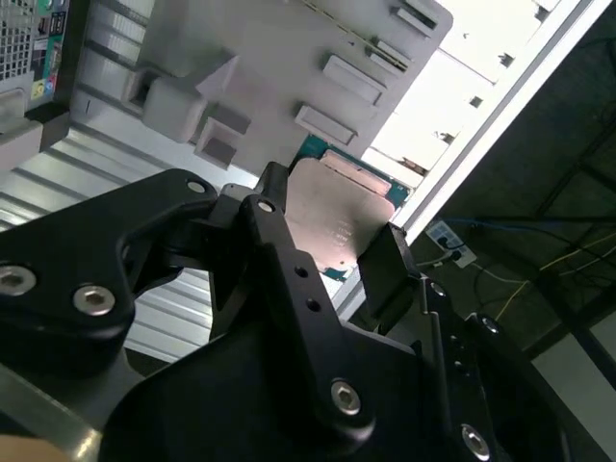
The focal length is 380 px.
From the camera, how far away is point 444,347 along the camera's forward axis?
0.293 feet

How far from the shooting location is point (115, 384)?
0.198ft

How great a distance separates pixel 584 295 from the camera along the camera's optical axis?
4.914 ft

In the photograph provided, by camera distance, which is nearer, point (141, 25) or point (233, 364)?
point (233, 364)

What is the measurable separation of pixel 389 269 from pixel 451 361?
5.5 cm

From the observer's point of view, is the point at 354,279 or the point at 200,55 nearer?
the point at 200,55

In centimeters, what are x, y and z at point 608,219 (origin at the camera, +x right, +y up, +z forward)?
(92.2, 2.5, 114.9)

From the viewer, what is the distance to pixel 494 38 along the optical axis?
1.045 ft

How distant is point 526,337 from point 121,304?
1922mm

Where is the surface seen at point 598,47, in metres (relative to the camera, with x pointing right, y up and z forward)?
(0.806, 0.499, 1.042)

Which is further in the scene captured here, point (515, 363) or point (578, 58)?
point (578, 58)

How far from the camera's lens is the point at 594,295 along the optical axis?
1.494m

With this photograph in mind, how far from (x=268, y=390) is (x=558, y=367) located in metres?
1.942

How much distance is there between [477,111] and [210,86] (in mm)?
240

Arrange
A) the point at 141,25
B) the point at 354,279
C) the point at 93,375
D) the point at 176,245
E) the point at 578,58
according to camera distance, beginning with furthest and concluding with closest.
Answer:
the point at 578,58
the point at 354,279
the point at 141,25
the point at 176,245
the point at 93,375

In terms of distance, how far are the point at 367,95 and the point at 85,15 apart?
0.778 ft

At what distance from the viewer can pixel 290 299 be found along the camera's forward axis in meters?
0.076

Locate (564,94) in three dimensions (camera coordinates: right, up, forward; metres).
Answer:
(0.758, 0.392, 1.108)

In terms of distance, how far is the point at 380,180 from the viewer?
5.59 inches

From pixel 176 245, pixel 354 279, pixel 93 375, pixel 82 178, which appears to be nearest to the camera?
pixel 93 375

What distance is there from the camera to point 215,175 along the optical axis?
391mm

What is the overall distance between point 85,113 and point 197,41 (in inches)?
5.29

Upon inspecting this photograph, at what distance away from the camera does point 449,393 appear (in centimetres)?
7.6
